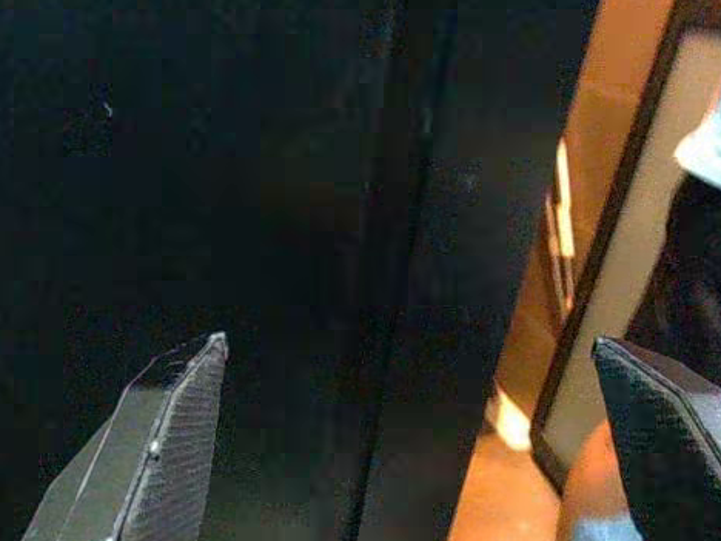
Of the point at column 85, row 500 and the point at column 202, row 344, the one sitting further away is the point at column 202, row 344.
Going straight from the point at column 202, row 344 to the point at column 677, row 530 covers 7.6 cm.
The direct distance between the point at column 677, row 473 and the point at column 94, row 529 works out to 7.3 cm.
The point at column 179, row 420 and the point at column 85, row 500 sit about 1.7 cm from each other.
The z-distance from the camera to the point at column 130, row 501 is 7.0 cm.
